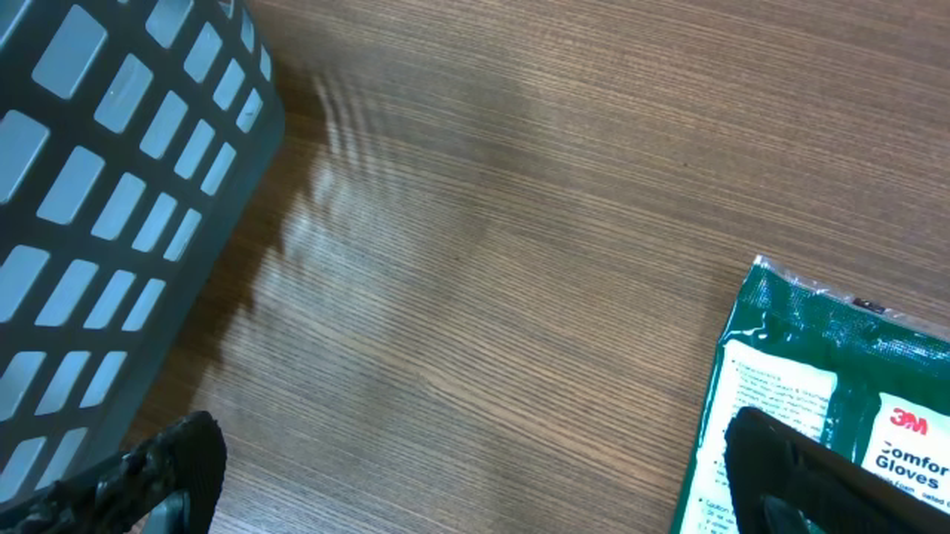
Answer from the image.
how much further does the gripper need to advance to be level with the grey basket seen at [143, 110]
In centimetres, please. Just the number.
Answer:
11.8
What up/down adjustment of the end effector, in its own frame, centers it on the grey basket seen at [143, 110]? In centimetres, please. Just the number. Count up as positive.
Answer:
4.6
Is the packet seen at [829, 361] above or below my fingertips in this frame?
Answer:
above
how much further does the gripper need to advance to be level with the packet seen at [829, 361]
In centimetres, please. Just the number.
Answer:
12.0
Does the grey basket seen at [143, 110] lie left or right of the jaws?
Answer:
left
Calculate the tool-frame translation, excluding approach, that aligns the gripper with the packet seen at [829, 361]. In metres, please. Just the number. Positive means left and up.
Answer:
-0.173, -0.072
